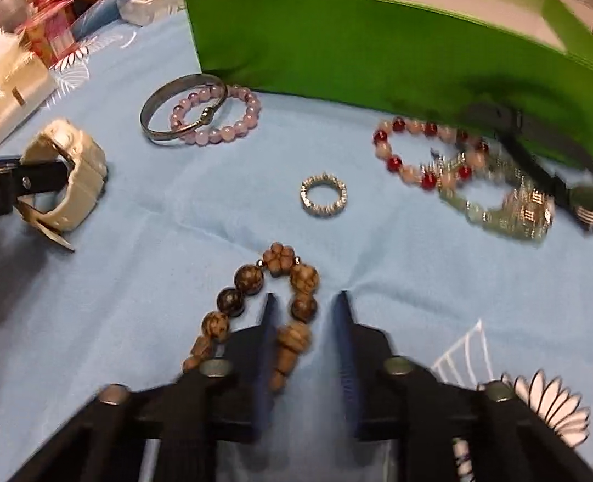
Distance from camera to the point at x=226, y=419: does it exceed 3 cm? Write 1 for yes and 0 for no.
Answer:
1
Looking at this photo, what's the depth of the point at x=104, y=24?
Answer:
The distance between the lens and the point at x=104, y=24 is 30.6 cm.
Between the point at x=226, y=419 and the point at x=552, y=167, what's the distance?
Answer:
As the crow flies, the point at x=226, y=419 to the point at x=552, y=167 is 21.7 cm.
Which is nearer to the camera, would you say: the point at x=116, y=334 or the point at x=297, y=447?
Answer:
Between the point at x=116, y=334 and the point at x=297, y=447, the one more in the foreground is the point at x=297, y=447.
